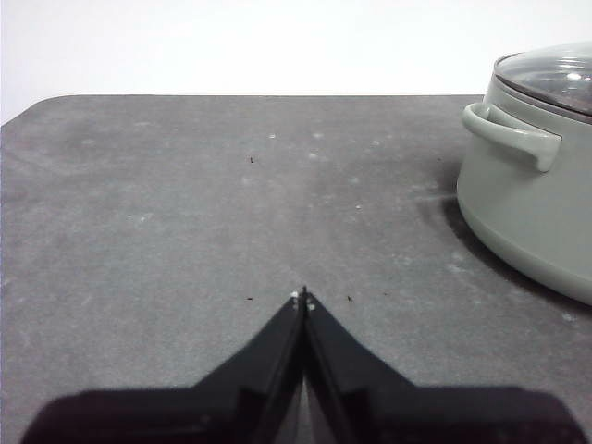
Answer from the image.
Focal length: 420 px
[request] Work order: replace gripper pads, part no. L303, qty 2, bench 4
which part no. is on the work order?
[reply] The part number is L303.
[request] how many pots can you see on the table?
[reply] There is one pot, partly cut off by the frame.
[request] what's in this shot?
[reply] A wrist camera view of a dark grey tabletop with a light grey-green lidded pot partly in frame at the right, a white background behind it and black gripper fingers at the bottom.
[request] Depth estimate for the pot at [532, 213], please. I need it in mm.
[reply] 292
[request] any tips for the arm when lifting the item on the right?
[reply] Grip it by its side handles and keep it level so the glass lid doesn't slide off.
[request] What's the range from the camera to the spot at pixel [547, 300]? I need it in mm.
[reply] 316
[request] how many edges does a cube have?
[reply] 12 edges
